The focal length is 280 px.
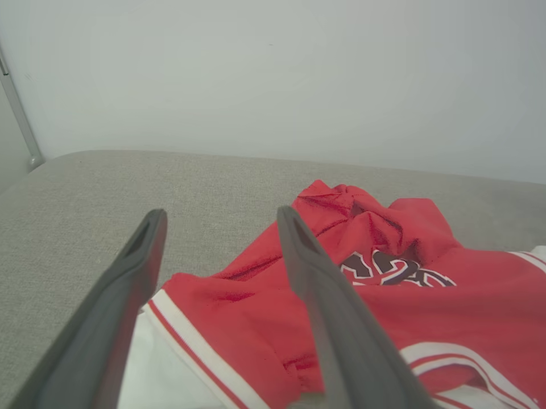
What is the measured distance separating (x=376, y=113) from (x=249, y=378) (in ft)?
1.894

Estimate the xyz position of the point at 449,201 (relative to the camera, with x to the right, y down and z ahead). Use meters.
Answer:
(0.244, -0.005, 0.420)

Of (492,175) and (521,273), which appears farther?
(492,175)

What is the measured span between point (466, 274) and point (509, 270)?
32 mm

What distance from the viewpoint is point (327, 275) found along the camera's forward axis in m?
0.076

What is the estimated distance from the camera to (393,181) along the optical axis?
0.452 metres

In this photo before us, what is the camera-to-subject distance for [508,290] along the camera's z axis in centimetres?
23.1

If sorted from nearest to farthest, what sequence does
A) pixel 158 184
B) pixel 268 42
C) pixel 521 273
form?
pixel 521 273
pixel 158 184
pixel 268 42

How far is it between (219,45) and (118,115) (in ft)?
0.888

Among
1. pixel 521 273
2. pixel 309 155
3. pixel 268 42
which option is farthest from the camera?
pixel 309 155

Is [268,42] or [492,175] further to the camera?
[492,175]

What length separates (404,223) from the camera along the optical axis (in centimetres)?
28.7

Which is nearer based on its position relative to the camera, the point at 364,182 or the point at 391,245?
the point at 391,245

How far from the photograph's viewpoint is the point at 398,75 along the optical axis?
56.6cm

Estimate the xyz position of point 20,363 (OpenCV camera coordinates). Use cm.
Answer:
(-18.6, 11.9, 18.1)

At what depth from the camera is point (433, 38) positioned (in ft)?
1.741

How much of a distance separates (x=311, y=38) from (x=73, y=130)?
1.843 feet

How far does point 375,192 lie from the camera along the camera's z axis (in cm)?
41.6

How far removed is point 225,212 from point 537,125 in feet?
2.385

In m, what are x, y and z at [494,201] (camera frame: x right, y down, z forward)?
(0.319, -0.005, 0.438)

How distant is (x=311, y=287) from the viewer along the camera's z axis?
0.076m

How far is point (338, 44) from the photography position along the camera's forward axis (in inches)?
20.67

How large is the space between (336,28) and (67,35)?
51.0cm
